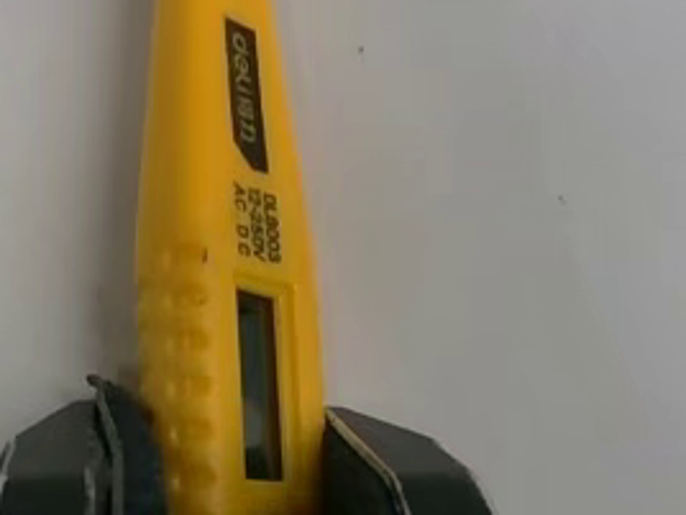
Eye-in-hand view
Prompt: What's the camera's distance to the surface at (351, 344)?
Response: 9.6 centimeters.

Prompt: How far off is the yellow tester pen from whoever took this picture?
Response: 10.0 centimeters.

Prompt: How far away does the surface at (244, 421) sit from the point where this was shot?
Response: 8.7 centimeters.

